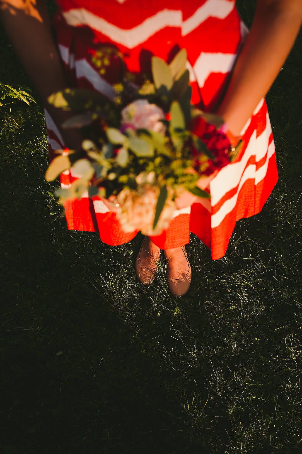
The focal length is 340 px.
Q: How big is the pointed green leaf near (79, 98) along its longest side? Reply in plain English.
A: I'd say 110 millimeters.
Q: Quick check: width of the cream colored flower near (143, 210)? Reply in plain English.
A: 92 millimeters, roughly.
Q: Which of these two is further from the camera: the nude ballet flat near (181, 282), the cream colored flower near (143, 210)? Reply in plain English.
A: The nude ballet flat sits farther back.
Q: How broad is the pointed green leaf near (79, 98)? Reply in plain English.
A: It measures about 35 millimeters.
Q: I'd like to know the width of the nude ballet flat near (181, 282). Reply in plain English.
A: The nude ballet flat near (181, 282): about 80 millimeters.
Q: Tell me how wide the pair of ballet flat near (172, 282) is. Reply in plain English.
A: I'd estimate 201 millimeters.
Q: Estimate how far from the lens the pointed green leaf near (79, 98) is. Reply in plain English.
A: Close to 551 millimeters.
